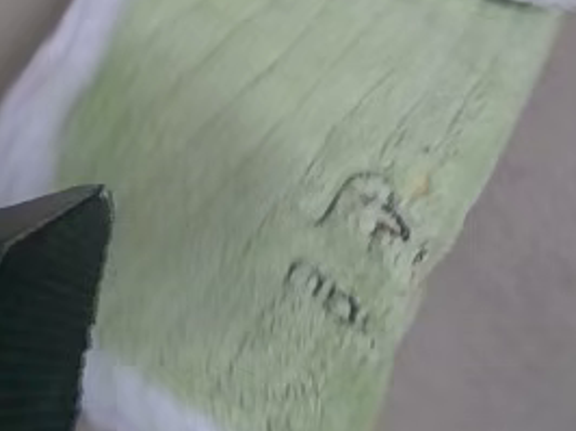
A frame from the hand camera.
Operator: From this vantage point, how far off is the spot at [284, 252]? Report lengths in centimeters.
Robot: 20.4 cm
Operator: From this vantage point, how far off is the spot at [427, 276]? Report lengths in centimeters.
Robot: 22.9 cm
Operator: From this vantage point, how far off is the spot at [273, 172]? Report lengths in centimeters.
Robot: 20.9 cm
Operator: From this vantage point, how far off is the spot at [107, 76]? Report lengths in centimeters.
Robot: 19.4 cm
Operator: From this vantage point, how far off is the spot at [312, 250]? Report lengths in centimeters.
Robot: 20.9 cm
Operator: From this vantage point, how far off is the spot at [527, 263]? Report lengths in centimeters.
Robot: 25.3 cm
